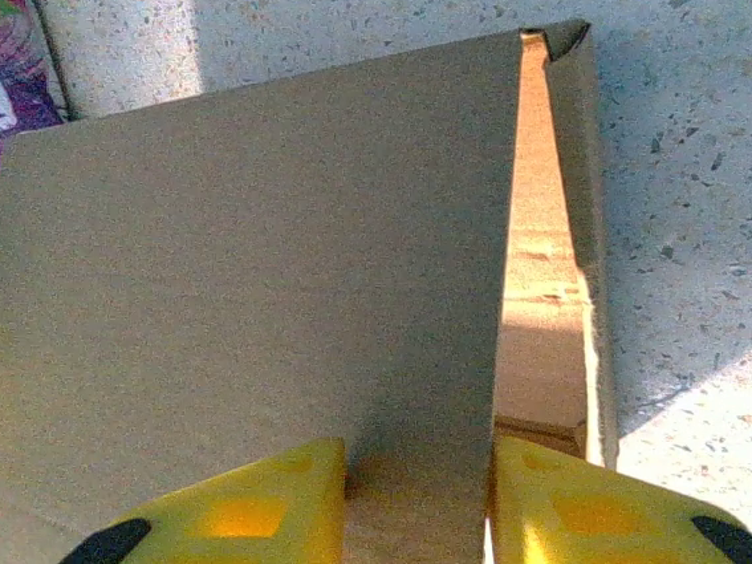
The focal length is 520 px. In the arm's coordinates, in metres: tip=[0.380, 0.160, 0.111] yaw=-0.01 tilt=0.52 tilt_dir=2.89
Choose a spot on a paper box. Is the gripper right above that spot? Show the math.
Paper box: at (248, 280)
Spot straight below the gripper: (416, 465)
Error right in the image ≈ -0.049 m
Error up in the image ≈ 0.024 m
Image right, in the arm's axes = (cos(yaw), sin(yaw)) = (cos(-0.01), sin(-0.01)) = (1.000, -0.010)
Image up, in the arm's axes = (-sin(yaw), cos(yaw)) = (0.010, 1.000)
Move = error right * image right + error up * image up = -0.049 * (1.000, -0.010) + 0.024 * (0.010, 1.000) = (-0.049, 0.024) m
Target = tip + move = (0.380, 0.160) + (-0.049, 0.024) = (0.331, 0.184) m
Length of the move = sqrt((-0.049)^2 + 0.024^2) = 0.055 m
Lined up (within 0.02 m)? 0.055 >= 0.02, so no
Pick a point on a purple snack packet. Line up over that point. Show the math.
Purple snack packet: at (7, 68)
Spot straight below the gripper: (416, 465)
Error right in the image ≈ -0.272 m
Error up in the image ≈ 0.076 m
Image right, in the arm's axes = (cos(yaw), sin(yaw)) = (cos(-0.01), sin(-0.01)) = (1.000, -0.010)
Image up, in the arm's axes = (-sin(yaw), cos(yaw)) = (0.010, 1.000)
Move = error right * image right + error up * image up = -0.272 * (1.000, -0.010) + 0.076 * (0.010, 1.000) = (-0.271, 0.079) m
Target = tip + move = (0.380, 0.160) + (-0.271, 0.079) = (0.109, 0.239) m
Length of the move = sqrt((-0.271)^2 + 0.079^2) = 0.282 m
Already lined up (within 0.02 m)? 0.282 >= 0.02, so no
